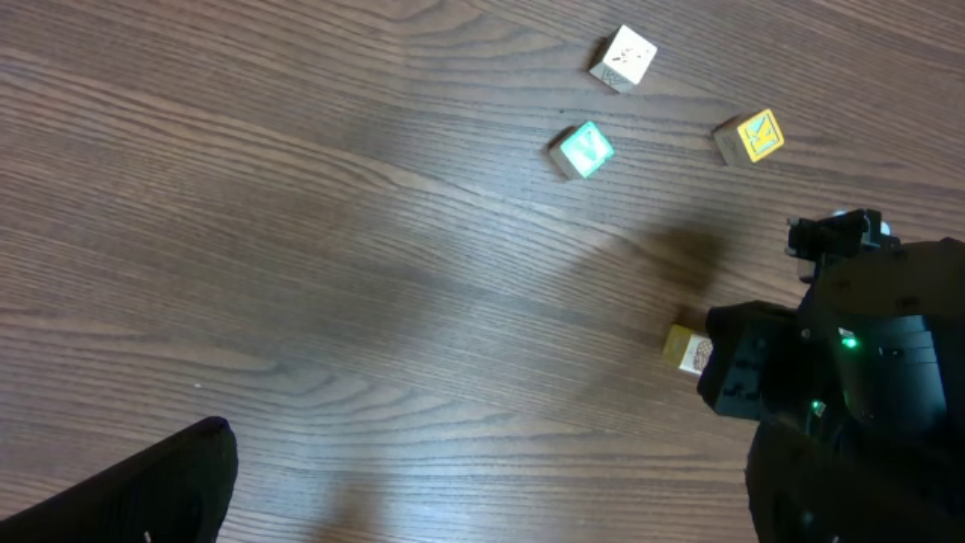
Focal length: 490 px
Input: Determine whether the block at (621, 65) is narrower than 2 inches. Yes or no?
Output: yes
